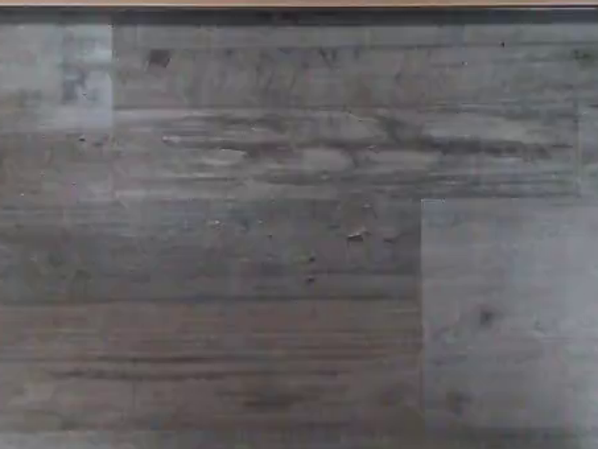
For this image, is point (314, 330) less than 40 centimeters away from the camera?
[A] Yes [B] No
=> B
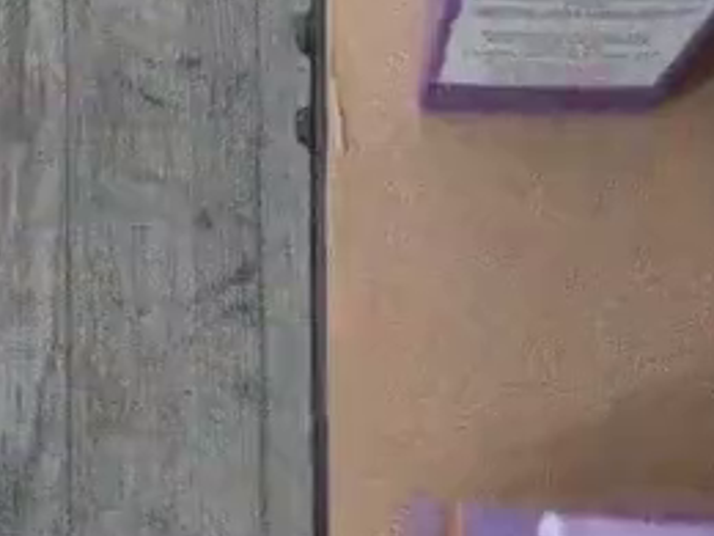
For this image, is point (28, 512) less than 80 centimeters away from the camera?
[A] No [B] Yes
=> B
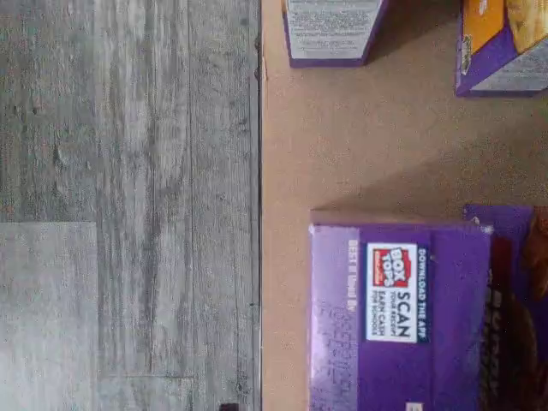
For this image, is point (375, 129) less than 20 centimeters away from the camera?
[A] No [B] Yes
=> A
